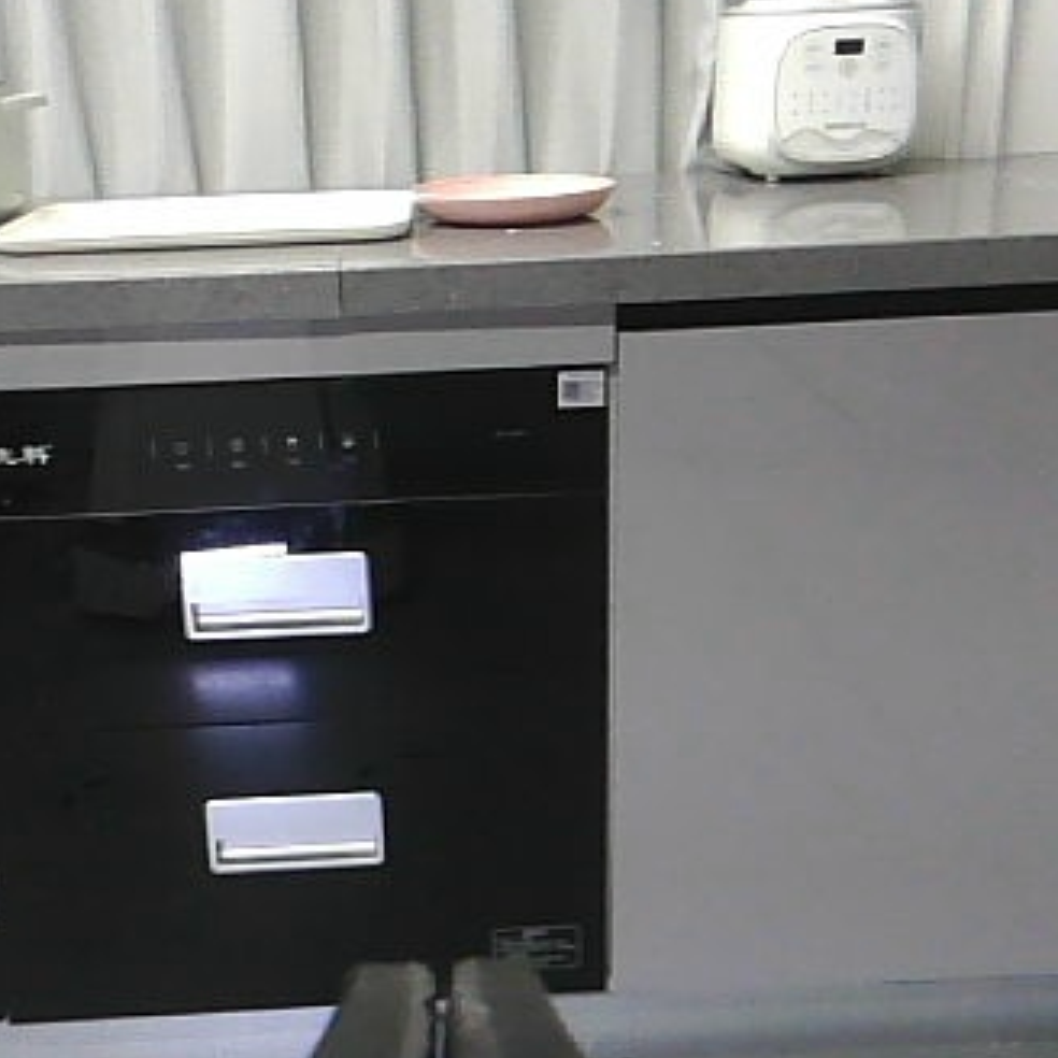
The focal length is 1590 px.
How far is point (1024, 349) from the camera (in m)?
1.34
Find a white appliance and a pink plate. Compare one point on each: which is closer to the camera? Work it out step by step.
White appliance: at (814, 95), depth ≈ 164.5 cm
Pink plate: at (479, 198), depth ≈ 145.5 cm
Comparison: 145.5 < 164.5
Answer: pink plate
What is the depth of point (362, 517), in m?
1.38
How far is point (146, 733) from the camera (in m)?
1.46
